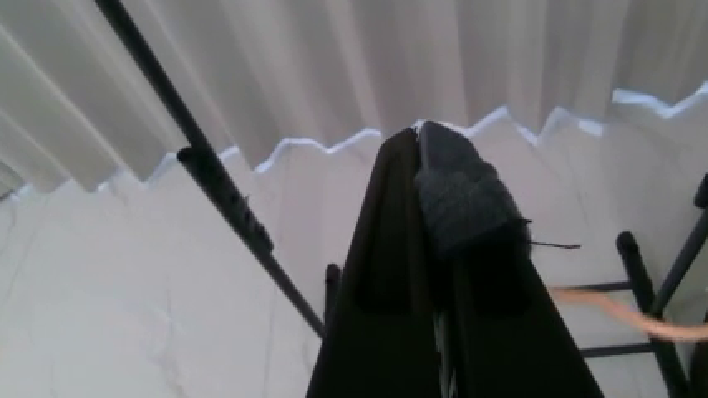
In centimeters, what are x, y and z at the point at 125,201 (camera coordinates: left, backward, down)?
(70.1, -168.4, 0.6)

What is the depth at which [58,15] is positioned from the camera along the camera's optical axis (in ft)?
4.20

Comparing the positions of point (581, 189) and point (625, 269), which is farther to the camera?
point (581, 189)

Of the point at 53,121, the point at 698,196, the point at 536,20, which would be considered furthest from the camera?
the point at 53,121

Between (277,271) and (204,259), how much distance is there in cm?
62.3

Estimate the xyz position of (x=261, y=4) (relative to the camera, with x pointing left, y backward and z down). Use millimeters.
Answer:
(212, -1224, -452)

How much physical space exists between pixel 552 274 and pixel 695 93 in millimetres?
688

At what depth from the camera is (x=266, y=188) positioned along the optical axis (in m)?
1.60

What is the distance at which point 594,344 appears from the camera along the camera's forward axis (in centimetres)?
116.3

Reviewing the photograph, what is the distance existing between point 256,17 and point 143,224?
734 mm

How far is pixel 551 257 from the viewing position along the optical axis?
1.29 metres

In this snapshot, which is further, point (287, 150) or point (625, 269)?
point (287, 150)

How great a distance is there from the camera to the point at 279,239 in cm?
149.4

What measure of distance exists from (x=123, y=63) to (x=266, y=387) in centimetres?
87.8

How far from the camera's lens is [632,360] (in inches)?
44.51

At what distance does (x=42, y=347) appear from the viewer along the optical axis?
4.838ft

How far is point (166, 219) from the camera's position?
1.61m

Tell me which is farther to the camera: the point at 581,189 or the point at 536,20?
the point at 581,189

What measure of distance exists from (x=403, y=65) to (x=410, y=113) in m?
0.17

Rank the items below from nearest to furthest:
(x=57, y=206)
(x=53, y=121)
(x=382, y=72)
(x=382, y=72) < (x=53, y=121) < (x=57, y=206)

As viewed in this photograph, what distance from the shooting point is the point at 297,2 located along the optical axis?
1.22 m

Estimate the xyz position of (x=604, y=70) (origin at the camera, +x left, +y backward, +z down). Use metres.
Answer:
(-0.637, -1.312, -0.325)

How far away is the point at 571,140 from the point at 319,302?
81.6 cm
